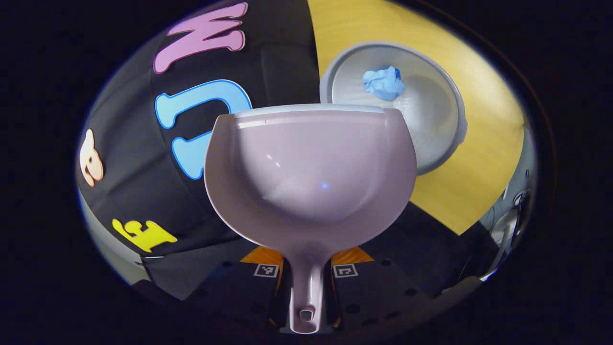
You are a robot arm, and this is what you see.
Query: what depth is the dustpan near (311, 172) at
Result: 13.5 cm
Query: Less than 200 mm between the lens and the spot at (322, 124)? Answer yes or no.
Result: yes
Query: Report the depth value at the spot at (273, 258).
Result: 9.0 cm
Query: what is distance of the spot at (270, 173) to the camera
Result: 13.7 cm
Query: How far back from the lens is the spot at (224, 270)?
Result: 6.1 cm
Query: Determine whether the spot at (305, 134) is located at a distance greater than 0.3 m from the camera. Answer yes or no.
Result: no
